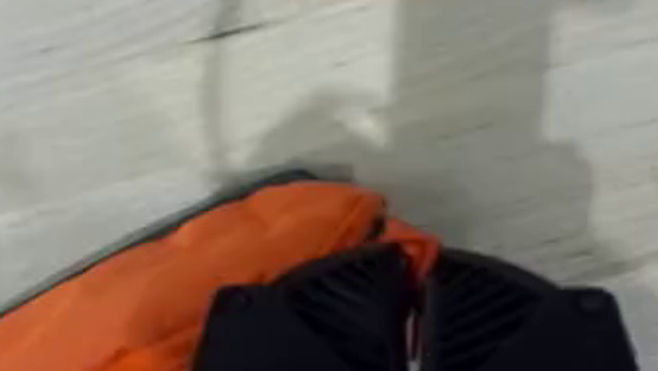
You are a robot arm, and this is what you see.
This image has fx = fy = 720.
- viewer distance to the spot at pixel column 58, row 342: 23.8 cm
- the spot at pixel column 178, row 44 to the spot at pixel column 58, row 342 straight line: 12.0 cm
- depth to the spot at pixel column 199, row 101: 29.3 cm
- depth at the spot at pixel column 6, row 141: 30.2 cm
